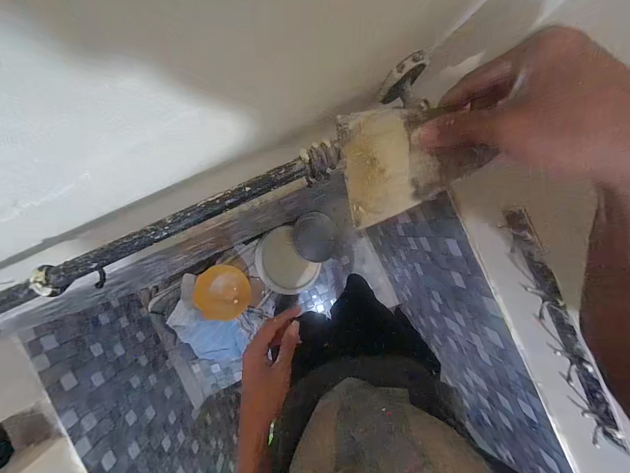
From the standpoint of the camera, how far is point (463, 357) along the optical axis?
0.777 meters

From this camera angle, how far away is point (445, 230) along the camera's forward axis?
0.555m

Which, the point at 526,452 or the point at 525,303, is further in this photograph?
the point at 526,452

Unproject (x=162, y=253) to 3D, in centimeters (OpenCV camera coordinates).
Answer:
(-62.6, 7.0, 110.5)

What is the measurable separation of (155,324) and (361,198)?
51.17 inches

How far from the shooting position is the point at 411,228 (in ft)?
2.363

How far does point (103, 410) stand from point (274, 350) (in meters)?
0.861

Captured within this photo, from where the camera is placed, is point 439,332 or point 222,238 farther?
point 222,238

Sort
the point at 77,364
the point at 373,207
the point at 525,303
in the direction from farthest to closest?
the point at 77,364, the point at 525,303, the point at 373,207

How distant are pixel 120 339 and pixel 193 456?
532 millimetres

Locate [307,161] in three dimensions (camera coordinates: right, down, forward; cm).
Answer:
(-0.6, -6.0, 21.6)

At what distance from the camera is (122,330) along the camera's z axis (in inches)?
40.49

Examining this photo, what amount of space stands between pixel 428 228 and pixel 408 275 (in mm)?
351

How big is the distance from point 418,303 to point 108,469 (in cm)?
105.4

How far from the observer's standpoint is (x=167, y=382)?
43.44 inches

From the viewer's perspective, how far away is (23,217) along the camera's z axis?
610 millimetres

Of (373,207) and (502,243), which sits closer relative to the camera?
(373,207)

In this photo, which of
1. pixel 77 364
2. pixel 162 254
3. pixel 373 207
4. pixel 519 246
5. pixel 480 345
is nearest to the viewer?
pixel 373 207

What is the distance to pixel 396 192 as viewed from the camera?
0.672ft

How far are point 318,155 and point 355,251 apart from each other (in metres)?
1.151

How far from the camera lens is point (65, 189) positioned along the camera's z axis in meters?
0.682

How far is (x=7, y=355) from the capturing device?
0.629m

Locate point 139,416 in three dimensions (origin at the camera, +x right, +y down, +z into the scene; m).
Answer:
(-0.598, 0.614, 0.920)
